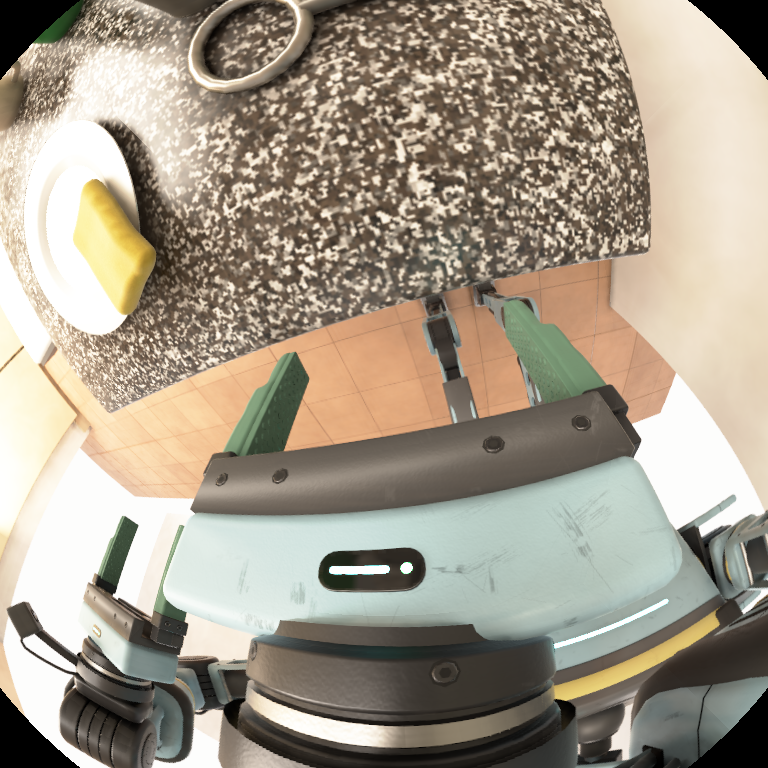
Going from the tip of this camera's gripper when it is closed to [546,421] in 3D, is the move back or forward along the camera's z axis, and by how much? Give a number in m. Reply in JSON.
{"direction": "back", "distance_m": 0.093}

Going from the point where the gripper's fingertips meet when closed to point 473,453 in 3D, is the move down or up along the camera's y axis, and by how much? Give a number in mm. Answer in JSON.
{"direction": "down", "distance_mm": 36}

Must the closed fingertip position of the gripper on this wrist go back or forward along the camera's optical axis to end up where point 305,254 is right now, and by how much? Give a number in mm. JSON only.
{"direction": "forward", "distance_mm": 66}

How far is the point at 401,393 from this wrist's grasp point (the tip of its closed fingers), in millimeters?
1380

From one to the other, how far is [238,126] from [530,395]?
761 mm

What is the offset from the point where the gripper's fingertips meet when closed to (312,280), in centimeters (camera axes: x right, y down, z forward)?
(-6.8, -6.5, 8.1)

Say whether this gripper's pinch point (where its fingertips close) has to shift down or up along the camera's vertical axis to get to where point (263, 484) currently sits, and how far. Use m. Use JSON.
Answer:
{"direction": "down", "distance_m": 0.047}

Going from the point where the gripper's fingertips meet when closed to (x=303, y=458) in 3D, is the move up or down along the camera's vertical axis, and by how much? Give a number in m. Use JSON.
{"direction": "down", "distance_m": 0.040}

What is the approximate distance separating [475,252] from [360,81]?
162 mm

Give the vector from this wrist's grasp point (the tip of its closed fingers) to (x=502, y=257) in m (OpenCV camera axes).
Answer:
(0.089, -0.082, 0.062)

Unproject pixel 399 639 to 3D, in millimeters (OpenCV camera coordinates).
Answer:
(2, 35, 30)

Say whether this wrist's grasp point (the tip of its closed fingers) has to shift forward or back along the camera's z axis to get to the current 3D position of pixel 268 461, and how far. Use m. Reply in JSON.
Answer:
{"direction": "back", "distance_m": 0.078}

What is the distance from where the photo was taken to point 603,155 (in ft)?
0.459

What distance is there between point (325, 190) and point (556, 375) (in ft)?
0.651

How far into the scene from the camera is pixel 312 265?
22.4 centimetres

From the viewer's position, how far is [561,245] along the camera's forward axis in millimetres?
199

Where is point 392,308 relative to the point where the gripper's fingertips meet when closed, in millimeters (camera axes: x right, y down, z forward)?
(28, -296, 1064)

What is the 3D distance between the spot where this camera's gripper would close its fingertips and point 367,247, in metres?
0.108

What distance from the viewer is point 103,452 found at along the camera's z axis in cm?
228.1

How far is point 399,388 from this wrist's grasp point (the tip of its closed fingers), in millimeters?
1356
